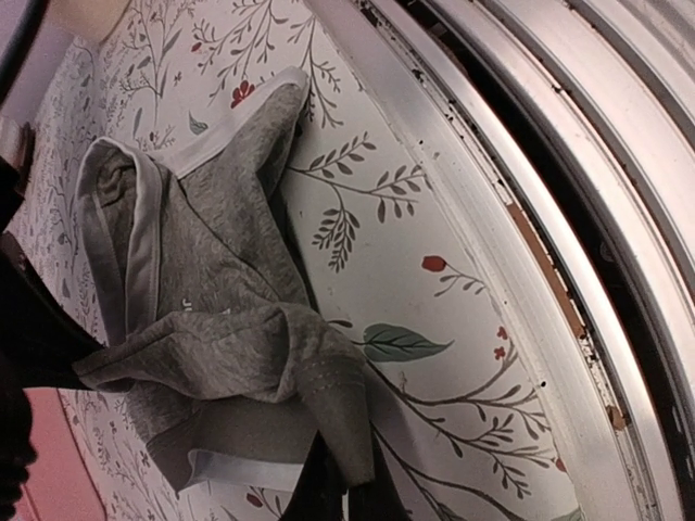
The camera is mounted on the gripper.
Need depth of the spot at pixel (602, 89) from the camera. That's 9.7 cm.
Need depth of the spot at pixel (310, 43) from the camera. That's 16.2 cm.
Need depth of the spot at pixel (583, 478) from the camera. That's 9.3 cm.
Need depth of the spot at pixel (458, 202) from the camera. That's 12.4 cm.
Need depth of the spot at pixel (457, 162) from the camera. That's 12.6 cm.
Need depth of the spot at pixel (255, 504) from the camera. That's 16.5 cm.
